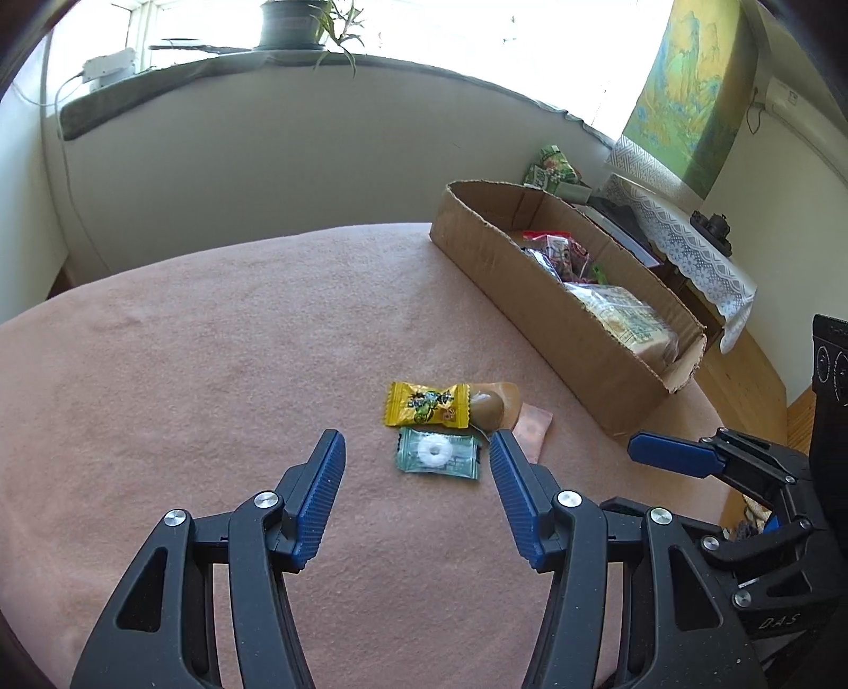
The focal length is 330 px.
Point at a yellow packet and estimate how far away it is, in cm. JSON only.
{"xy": [411, 405], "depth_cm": 18.4}
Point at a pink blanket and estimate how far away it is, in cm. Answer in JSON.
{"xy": [157, 388], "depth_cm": 15.3}
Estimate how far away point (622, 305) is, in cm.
24.2
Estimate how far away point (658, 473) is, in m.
0.188
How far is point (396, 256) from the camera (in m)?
0.281
